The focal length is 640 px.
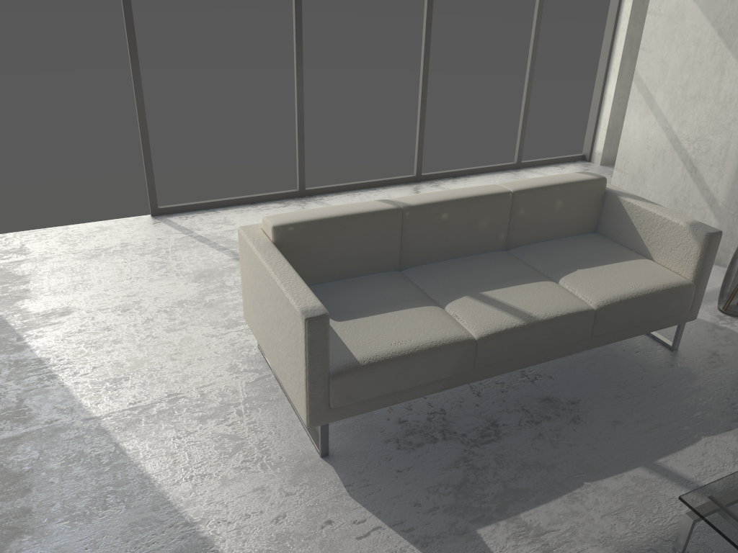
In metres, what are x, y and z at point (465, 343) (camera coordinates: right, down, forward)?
(0.35, 0.24, 2.30)

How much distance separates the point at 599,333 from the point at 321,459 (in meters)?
1.23

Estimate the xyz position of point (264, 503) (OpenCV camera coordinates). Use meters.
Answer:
(-0.34, 0.74, 2.07)

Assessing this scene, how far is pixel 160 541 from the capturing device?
6.34ft

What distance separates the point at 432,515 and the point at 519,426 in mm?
578

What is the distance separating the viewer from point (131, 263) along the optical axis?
3593 millimetres

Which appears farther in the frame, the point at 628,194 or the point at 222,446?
the point at 628,194

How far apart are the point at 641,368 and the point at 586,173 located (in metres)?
0.99

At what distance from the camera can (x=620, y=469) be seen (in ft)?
7.40

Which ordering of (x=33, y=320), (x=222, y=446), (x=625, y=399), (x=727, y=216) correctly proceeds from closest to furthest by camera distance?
(x=222, y=446) → (x=625, y=399) → (x=33, y=320) → (x=727, y=216)

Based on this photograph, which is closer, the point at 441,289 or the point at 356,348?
the point at 356,348

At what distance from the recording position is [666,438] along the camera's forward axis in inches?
94.9

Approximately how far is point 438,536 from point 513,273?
3.94ft

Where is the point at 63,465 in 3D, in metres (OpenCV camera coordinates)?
(-1.05, 0.65, 2.20)

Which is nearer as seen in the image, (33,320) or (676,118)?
(33,320)

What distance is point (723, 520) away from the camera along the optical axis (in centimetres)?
182

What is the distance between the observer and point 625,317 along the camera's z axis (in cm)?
263

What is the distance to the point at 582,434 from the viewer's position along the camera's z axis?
95.1 inches

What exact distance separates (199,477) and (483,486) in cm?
96

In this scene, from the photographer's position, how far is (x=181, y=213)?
4.27 metres

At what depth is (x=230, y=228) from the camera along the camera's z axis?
13.4 ft

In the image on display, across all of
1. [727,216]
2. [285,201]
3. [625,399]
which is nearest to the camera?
[625,399]

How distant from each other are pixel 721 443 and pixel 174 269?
273 cm
